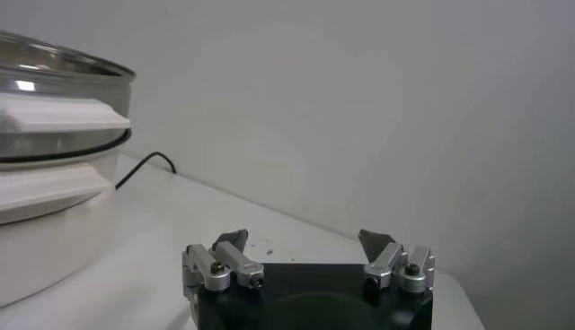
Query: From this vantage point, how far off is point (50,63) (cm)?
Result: approximately 40.1 cm
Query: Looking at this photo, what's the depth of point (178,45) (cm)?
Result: approximately 60.1 cm
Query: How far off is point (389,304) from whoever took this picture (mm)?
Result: approximately 135 mm
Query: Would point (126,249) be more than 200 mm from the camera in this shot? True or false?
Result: true
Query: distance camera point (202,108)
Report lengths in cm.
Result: approximately 61.3 cm
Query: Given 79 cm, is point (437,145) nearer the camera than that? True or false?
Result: true
